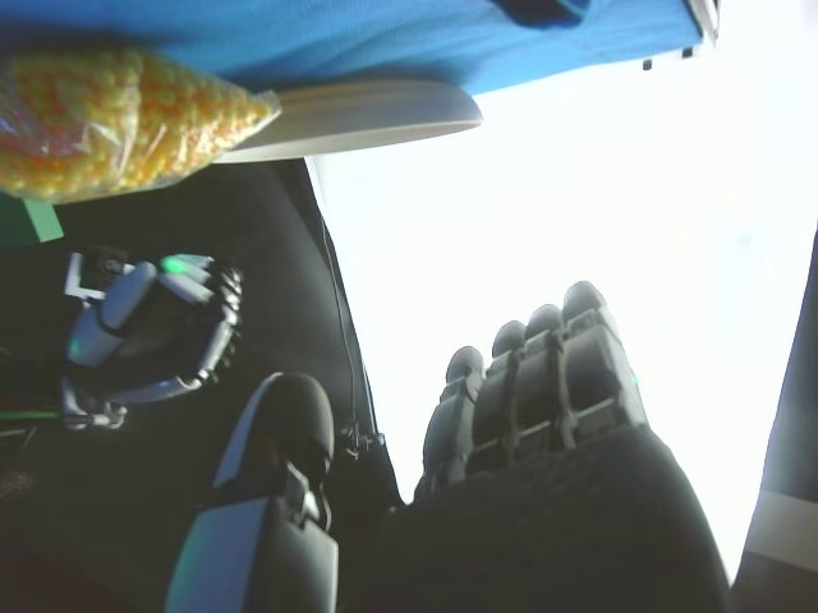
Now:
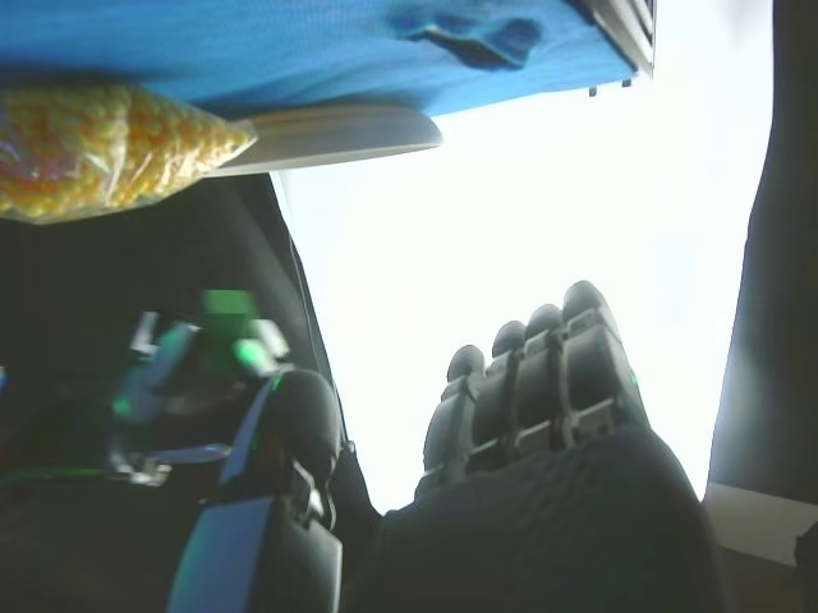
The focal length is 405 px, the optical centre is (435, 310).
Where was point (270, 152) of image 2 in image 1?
[297, 129]
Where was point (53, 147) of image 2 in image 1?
[62, 119]
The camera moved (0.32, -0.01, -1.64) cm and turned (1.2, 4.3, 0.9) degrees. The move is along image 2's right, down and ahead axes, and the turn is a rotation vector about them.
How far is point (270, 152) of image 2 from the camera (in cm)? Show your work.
In image 1: (297, 129)
Lens distortion: small
Corrected for the turn = (297, 129) rotated by (-1.2, -4.3, -0.9) degrees = (261, 136)
Parallax in y = 136 − 152 = -16 px
Pixels from centre = 136 − 310 = -174 px
Depth = (focal length × move down − pixels from centre × move ahead) ÷ parallax = (405 × (-0.01) − (-174) × (-1.64)) ÷ (-16) = (-4.05 − 285.36) ÷ (-16) = -289.41 ÷ (-16) = 18.1 cm
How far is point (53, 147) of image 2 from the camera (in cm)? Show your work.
In image 1: (62, 119)
Lens distortion: too large to triangulate
Depth by eye ≈ 11.7 cm
